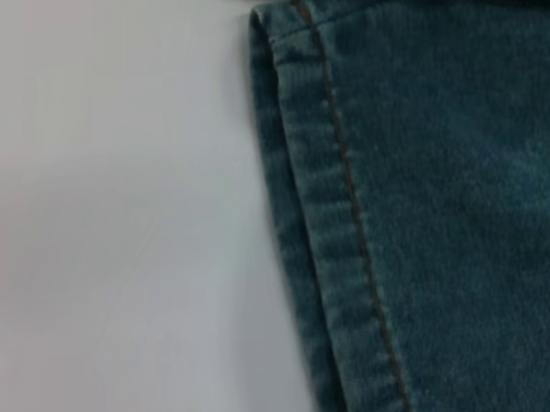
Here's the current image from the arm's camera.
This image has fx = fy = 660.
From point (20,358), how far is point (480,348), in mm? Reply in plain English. In the real scene, point (20,358) and point (480,348) are separated by 140 mm, point to point.
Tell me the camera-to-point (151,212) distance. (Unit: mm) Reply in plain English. The range from the camera to point (151,212) is 216 mm.
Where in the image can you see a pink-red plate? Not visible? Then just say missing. missing
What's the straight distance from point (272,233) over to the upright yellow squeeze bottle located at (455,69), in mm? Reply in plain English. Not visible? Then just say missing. missing
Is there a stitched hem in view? Yep
